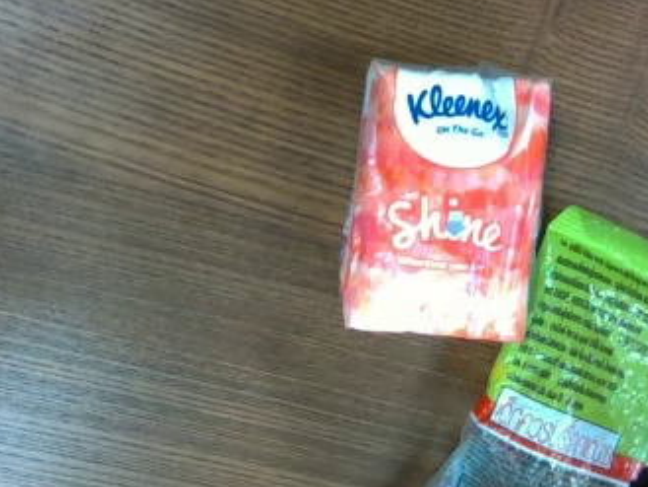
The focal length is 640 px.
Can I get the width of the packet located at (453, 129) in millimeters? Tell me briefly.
The packet located at (453, 129): about 51 millimeters.
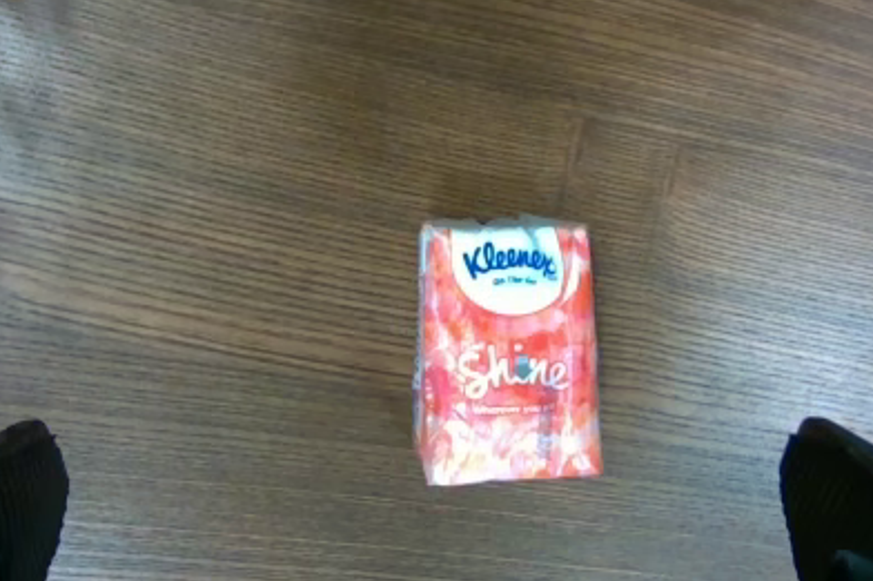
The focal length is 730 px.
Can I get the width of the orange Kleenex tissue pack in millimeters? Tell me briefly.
The orange Kleenex tissue pack: about 51 millimeters.
